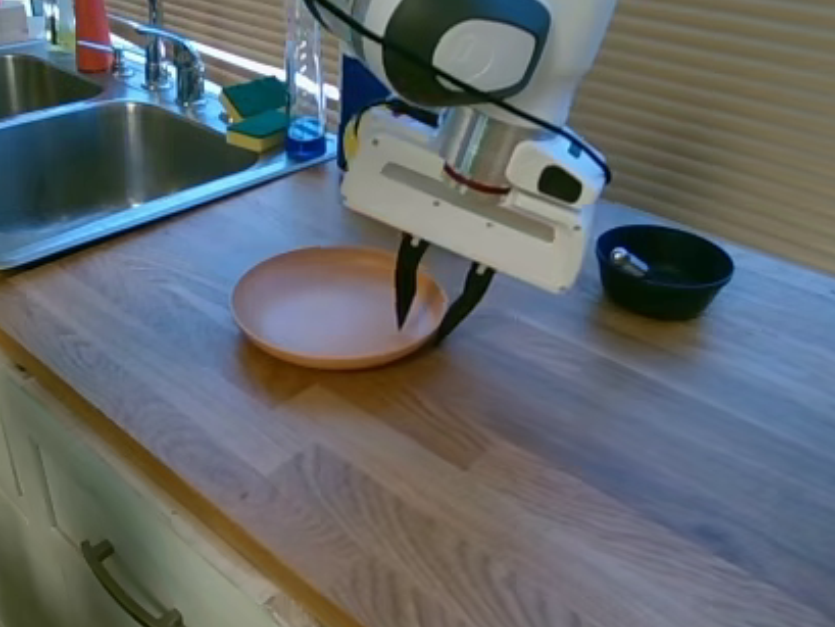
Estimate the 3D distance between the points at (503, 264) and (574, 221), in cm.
6.9
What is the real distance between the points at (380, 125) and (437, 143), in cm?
5.3
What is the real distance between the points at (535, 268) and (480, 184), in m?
0.081
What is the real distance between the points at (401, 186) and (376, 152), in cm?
3.3
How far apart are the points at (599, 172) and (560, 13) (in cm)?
12.7
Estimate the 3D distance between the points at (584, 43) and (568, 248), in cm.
14.8
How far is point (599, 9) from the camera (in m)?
0.501
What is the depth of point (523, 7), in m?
0.469
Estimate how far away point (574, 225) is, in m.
0.575
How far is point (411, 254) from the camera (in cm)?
65.9
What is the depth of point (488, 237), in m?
0.616
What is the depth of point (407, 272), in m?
0.669
